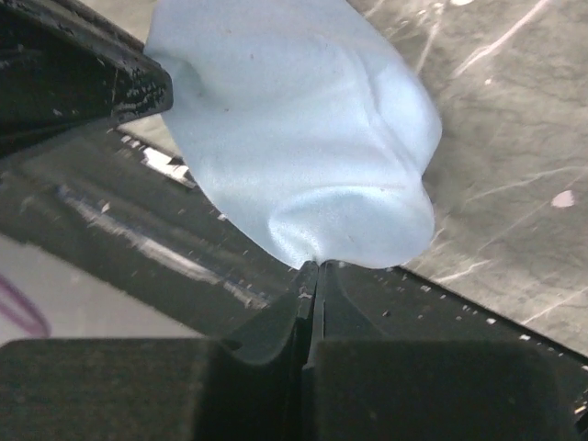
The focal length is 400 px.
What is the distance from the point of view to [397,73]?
0.477 feet

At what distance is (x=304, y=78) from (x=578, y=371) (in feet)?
0.722

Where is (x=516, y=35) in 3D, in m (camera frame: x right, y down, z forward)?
(0.098, -0.082, 0.166)

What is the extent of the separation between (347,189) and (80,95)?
0.084m

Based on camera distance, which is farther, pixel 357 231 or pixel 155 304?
pixel 155 304

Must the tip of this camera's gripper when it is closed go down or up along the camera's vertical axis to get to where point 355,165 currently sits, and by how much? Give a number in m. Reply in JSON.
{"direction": "up", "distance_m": 0.037}

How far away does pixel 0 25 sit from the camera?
8.7cm

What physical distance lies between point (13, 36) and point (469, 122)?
0.570 ft

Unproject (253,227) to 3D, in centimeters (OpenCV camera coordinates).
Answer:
(-1.6, 0.3, 15.7)

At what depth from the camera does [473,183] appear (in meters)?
0.195

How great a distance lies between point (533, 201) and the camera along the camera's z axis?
0.617 ft

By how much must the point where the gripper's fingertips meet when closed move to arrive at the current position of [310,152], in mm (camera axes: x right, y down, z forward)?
(-3, -42, -5)

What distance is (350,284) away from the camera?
9.50 inches

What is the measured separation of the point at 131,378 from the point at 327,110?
4.73 inches

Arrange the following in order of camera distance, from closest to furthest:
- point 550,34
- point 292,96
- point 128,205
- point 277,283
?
point 292,96
point 550,34
point 277,283
point 128,205

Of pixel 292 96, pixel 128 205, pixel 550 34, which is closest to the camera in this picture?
pixel 292 96

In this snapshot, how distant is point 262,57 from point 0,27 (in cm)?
6.6

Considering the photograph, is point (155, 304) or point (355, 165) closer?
point (355, 165)

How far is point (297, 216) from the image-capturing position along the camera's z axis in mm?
149

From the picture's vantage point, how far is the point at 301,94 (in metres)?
0.136

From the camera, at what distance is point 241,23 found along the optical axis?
12.5cm

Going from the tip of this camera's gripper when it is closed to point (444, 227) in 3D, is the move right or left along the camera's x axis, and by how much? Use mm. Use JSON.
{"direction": "right", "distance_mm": 72}

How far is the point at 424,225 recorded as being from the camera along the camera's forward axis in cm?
14.3

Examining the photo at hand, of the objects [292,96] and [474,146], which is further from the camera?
[474,146]

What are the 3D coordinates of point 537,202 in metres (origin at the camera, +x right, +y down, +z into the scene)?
(0.121, -0.009, 0.187)

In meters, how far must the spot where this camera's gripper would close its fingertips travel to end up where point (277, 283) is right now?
0.112

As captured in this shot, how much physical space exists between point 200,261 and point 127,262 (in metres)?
0.059
